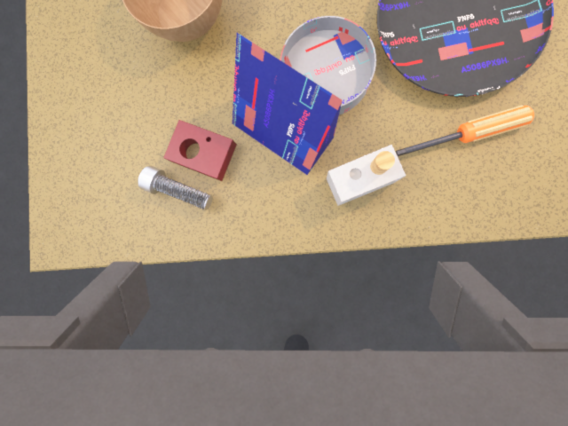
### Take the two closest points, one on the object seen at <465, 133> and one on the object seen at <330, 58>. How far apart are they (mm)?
72

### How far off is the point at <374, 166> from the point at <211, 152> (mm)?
184

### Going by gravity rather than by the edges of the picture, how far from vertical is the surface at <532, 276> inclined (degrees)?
90

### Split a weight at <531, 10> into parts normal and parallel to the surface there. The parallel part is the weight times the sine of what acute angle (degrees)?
22

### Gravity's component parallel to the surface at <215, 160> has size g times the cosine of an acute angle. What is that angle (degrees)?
90

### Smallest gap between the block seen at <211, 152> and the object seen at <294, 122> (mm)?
17

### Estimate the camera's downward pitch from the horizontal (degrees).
84

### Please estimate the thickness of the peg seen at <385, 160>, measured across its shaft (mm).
18

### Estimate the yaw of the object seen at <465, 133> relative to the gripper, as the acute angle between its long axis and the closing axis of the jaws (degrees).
16

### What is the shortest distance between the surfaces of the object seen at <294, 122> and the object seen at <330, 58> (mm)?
6

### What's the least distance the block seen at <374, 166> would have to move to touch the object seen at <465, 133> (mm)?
12

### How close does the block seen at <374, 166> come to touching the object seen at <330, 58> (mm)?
65

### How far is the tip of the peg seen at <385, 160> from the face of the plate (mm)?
28

